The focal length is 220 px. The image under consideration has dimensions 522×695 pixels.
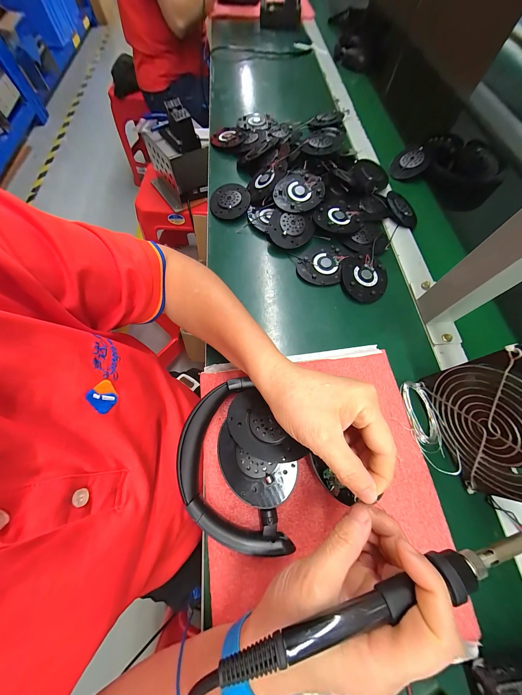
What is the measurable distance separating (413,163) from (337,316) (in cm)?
38.7

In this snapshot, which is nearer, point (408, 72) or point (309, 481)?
point (309, 481)

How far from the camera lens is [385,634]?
0.119 m

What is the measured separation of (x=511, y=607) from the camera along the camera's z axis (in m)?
0.207

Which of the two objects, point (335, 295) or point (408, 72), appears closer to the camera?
point (335, 295)

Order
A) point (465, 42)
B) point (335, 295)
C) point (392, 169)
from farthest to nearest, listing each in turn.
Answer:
point (465, 42) > point (392, 169) > point (335, 295)

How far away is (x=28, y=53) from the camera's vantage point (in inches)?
56.56

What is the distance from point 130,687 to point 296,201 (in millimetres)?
552

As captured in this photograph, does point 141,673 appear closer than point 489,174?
Yes

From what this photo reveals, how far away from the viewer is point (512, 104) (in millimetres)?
642

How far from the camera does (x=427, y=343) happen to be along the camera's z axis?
301 millimetres

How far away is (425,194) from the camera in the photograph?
0.433m

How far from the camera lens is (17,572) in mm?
131

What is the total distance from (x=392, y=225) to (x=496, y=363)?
287mm

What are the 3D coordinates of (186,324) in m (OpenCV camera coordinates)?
(-0.089, -0.027, 0.270)

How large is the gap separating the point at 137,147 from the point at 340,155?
1.469m

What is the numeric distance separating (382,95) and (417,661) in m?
1.445

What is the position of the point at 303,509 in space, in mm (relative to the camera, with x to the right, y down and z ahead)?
(43, 160, 223)

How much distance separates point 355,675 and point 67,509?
0.625ft

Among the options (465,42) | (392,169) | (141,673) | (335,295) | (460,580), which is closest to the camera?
(460,580)

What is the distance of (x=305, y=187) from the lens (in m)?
0.353

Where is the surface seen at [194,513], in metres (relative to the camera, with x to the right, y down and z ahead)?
(-0.059, 0.147, 0.198)

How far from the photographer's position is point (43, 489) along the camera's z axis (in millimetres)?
142
